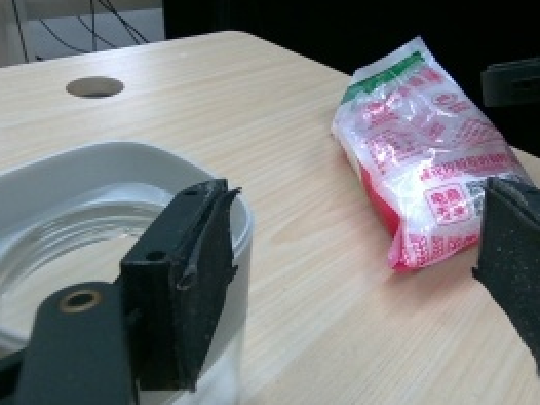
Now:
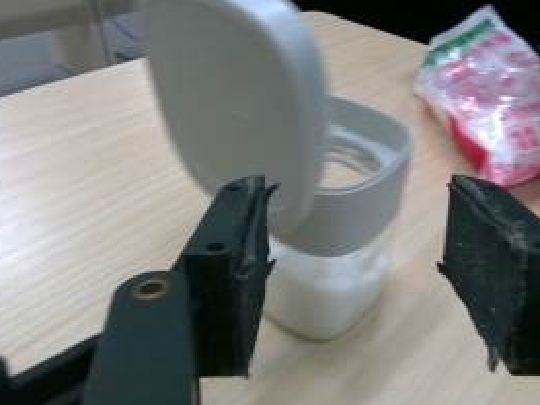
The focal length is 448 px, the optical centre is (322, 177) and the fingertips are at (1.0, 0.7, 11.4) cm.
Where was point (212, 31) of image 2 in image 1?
out of view
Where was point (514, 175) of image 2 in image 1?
[430, 252]
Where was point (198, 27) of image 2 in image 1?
out of view
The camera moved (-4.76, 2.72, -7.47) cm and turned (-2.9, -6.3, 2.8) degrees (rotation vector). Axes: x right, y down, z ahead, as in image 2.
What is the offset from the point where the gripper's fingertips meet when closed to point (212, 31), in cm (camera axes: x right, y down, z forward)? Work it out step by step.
Match in image 1: out of view, so can't triangulate
Depth ≈ 12.8 cm
Right of the camera = (x − centre x) × depth / focal length = (212 − 322) × 12.8 / 448 = -3.1 cm
Down from the camera = (y − centre y) × depth / focal length = (31 − 177) × 12.8 / 448 = -4.2 cm
Offset = (right, down, depth) − fingertips = (-3.1, -4.2, 12.8) − (1.0, 0.7, 11.4) = (-4.1, -4.9, 1.4) cm
Between the fingers? no
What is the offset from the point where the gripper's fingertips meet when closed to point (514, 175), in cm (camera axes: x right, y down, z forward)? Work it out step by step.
Match in image 1: (430, 252)
Lens distortion: small
With the camera's turn undone = (430, 252) rotated by (2.9, 6.3, -2.8) degrees = (486, 224)
Disparity in y = 224 − 175 = 49 px
Pixels from centre = 224 − 177 = 47 px
Depth = (focal length × move down − pixels from centre × move ahead) / disparity = (448 × 2.72 − 47 × (-7.47)) / 49 = (1218.56 − (-351.09)) / 49 = 1569.65 / 49 = 32.0 cm
Right of the camera = (x − centre x) × depth / focal length = (514 − 322) × 32.0 / 448 = 13.7 cm
Down from the camera = (y − centre y) × depth / focal length = (175 − 177) × 32.0 / 448 = -0.1 cm
Offset = (right, down, depth) − fingertips = (13.7, -0.1, 32.0) − (1.0, 0.7, 11.4) = (12.7, -0.8, 20.6) cm
Between the fingers? no
